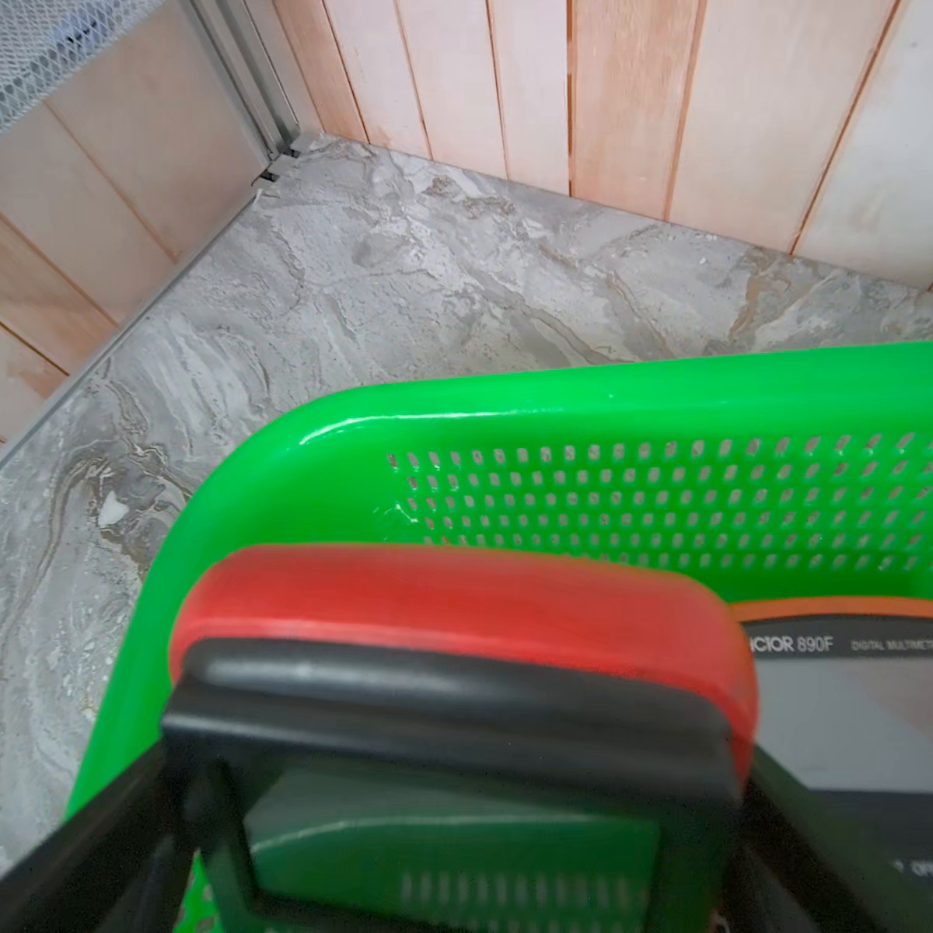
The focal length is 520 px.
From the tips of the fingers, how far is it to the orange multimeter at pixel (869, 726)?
12.0 cm
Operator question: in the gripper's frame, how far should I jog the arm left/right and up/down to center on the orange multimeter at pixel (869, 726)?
right 11.0 cm, down 3.4 cm
